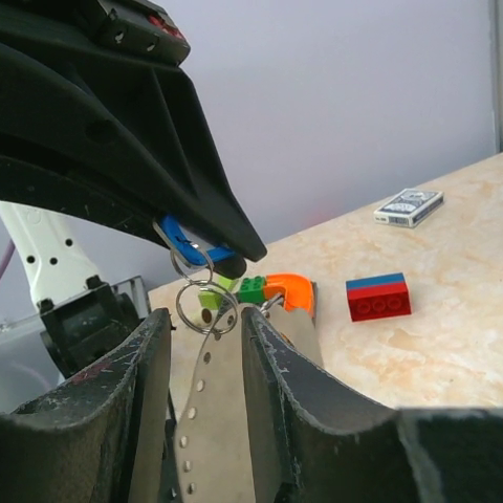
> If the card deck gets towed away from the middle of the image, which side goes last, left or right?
Left
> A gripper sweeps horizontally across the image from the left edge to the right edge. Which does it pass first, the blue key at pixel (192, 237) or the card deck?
The blue key
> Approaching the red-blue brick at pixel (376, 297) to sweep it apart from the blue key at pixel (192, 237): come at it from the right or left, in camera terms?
Left
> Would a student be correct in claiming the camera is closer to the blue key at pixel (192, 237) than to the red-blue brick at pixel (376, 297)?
Yes
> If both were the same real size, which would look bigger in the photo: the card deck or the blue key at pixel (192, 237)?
The blue key
